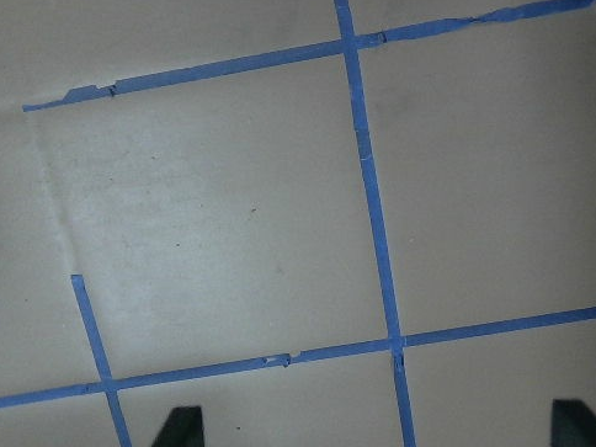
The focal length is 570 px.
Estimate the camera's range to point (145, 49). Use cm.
42.3 centimetres, roughly.
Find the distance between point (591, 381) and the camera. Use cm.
Its depth is about 46.6 centimetres.
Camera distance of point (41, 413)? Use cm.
51.3 centimetres.
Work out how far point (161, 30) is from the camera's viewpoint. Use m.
That's 0.419 metres.
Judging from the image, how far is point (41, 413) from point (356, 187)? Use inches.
Best guess: 13.3 inches.
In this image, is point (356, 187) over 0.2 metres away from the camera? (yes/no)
Yes
